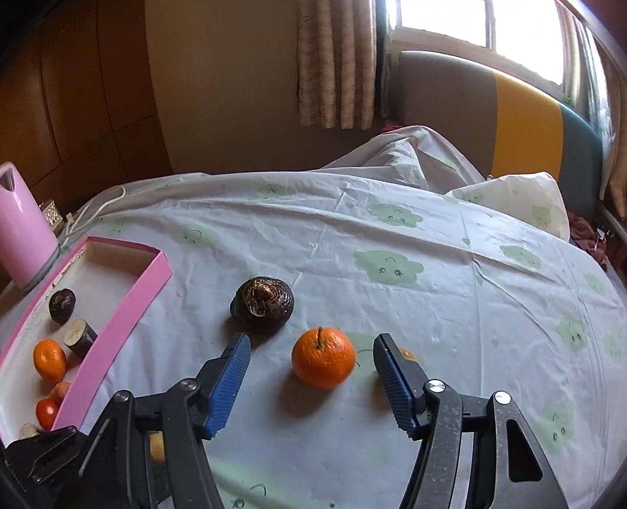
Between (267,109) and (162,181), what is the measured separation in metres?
0.90

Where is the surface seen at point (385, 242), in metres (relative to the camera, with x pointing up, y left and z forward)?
(0.013, -0.075, 0.247)

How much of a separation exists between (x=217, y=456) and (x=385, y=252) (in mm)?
224

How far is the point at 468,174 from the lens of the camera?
21.08 inches

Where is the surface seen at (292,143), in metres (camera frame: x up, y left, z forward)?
(0.576, 0.106, 1.165)

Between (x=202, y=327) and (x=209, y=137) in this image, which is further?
(x=209, y=137)

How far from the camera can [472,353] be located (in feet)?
0.48

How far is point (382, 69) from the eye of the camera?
75.4cm

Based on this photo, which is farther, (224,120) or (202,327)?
(224,120)

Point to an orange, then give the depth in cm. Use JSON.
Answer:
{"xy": [323, 357], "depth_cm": 12.6}

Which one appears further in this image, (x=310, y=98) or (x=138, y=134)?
(x=138, y=134)

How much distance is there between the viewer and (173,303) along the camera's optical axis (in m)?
0.19

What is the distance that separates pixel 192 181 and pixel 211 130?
3.802 feet

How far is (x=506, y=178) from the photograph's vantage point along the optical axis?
0.39 meters

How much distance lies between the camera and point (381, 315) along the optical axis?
0.18m

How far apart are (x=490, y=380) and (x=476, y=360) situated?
21mm

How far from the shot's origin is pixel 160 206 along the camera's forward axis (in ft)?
1.10

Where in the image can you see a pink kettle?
[18,234]

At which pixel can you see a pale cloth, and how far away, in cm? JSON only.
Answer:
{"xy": [451, 313], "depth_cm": 17.7}

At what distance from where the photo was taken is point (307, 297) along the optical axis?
0.20 metres
